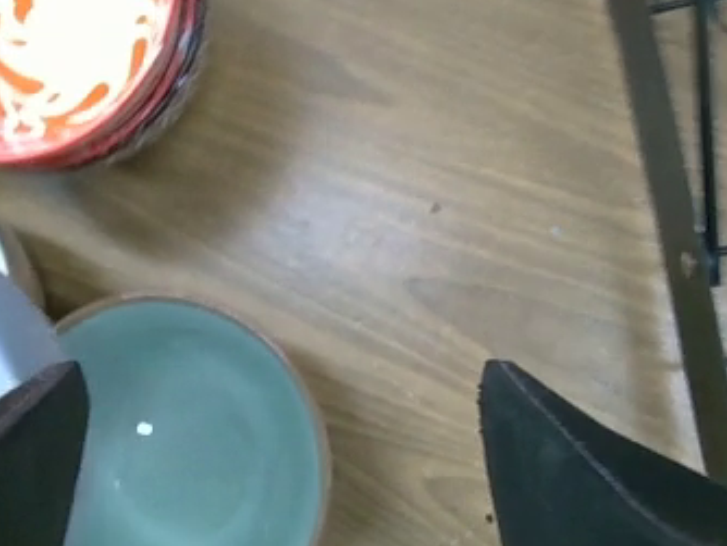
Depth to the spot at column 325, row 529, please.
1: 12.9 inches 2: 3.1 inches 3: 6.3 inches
1
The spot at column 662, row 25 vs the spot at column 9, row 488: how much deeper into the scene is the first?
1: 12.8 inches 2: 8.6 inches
2
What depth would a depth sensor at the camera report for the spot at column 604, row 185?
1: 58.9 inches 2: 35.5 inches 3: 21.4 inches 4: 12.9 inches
4
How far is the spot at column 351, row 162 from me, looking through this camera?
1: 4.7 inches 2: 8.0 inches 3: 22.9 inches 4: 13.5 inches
4
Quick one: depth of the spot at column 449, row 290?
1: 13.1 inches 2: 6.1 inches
1
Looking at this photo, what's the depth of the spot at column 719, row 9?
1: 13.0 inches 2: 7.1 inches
1
